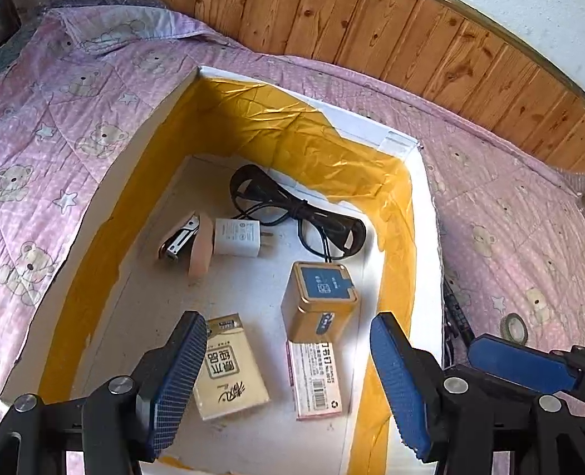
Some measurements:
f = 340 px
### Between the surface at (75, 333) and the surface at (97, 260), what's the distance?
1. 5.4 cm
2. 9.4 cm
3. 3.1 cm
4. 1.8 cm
1.

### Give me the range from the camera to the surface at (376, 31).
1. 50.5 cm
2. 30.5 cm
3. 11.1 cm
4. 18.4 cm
1.

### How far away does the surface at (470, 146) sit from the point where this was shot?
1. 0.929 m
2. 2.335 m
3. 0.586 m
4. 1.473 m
3.

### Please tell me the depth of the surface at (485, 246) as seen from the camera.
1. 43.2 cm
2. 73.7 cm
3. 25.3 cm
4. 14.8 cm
1.

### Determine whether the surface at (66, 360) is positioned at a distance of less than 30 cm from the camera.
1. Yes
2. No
1.

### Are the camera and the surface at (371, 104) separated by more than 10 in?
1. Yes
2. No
1.

